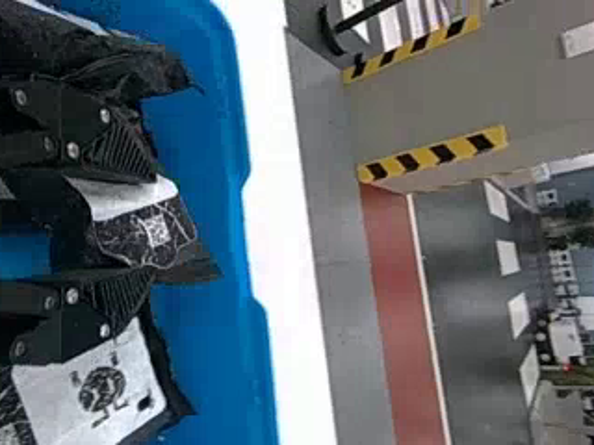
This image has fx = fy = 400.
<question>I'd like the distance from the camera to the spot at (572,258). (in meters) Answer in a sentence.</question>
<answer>The depth is 11.59 m.</answer>
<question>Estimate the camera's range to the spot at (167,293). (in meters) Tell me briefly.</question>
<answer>Somewhere near 0.26 m.</answer>
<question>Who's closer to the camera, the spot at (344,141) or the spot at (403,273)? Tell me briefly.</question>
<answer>Closer: the spot at (344,141)</answer>
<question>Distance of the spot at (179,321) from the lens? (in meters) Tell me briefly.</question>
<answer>Maybe 0.26 m.</answer>
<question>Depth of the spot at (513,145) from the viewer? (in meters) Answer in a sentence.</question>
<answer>Its depth is about 2.01 m.</answer>
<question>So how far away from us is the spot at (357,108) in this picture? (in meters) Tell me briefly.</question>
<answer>Approximately 2.43 m.</answer>
